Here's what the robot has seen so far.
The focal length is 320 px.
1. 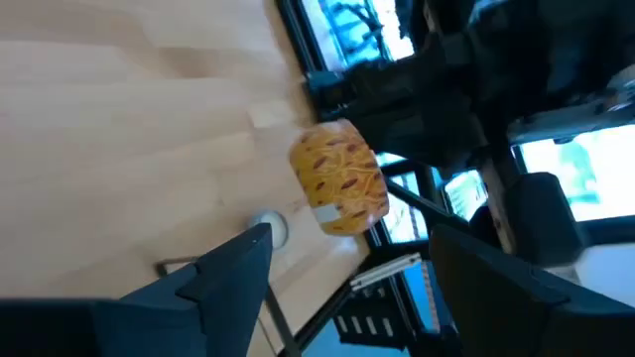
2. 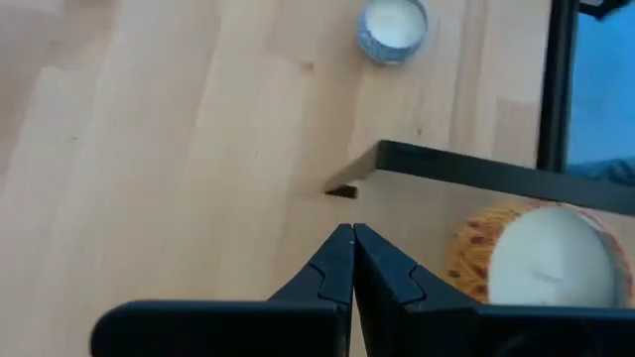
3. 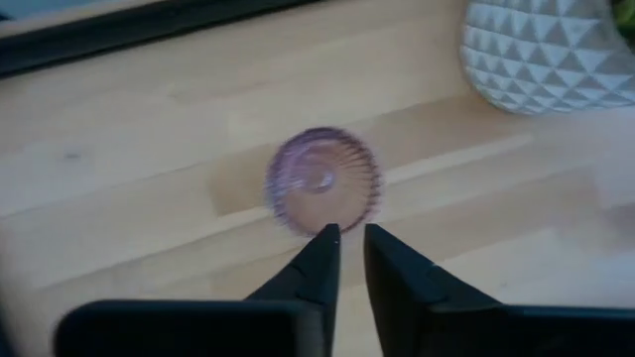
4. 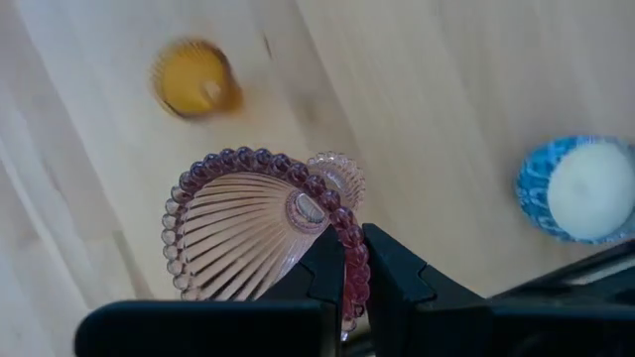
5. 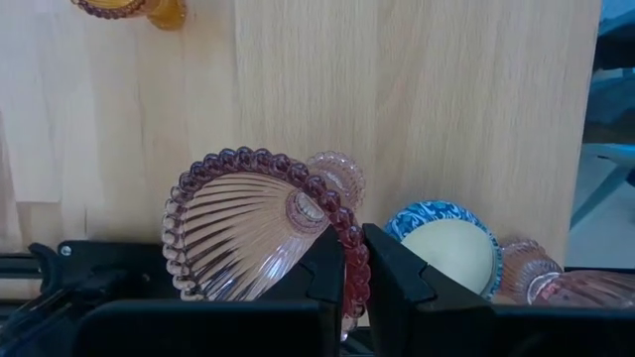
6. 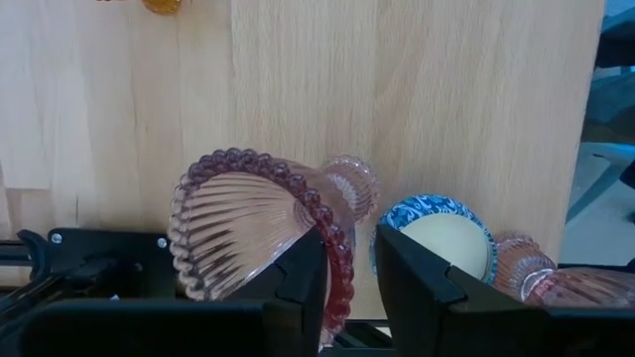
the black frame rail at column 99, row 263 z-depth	0.307 meters.
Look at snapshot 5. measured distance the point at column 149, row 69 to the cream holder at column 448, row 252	0.318 meters.
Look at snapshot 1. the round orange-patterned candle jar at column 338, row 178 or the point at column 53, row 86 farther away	The point at column 53, row 86.
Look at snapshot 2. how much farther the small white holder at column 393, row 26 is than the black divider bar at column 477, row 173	0.166 meters.
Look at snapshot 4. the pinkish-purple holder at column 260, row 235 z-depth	0.129 meters.
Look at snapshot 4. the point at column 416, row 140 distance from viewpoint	0.211 meters.
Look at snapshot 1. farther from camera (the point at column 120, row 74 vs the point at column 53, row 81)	The point at column 120, row 74.
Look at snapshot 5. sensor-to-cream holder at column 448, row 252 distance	0.157 meters.
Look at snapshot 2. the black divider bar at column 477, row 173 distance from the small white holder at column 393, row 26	0.214 meters.
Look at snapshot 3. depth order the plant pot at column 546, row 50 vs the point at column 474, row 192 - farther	The point at column 474, row 192.
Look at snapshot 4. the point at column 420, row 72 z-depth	0.207 meters.
